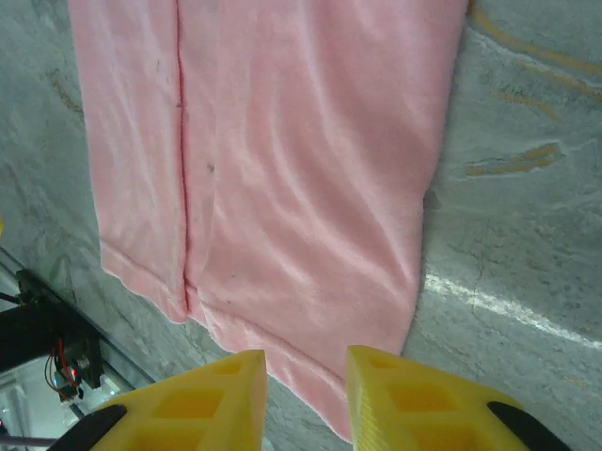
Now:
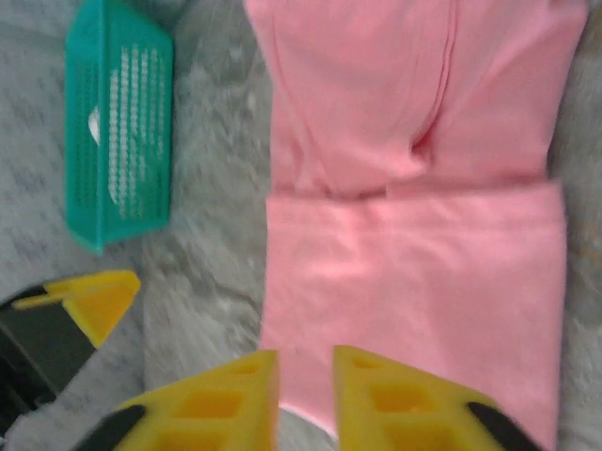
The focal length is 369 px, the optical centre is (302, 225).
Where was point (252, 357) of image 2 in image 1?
on the gripper
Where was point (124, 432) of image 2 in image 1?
on the gripper
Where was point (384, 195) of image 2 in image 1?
out of view
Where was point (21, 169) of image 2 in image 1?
out of view
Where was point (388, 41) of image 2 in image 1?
out of view
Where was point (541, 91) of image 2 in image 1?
out of view
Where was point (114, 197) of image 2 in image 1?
out of view
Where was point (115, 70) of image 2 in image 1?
out of view
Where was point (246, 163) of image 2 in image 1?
out of view
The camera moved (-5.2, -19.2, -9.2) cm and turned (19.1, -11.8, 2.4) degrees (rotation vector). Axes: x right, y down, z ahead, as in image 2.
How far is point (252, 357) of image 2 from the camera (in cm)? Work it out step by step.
Same point in image 1: it moves with the camera, so can't triangulate
Estimated depth ≈ 8.5 cm
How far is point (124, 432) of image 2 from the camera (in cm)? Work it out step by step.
Same point in image 1: it moves with the camera, so can't triangulate
Estimated depth ≈ 5.7 cm
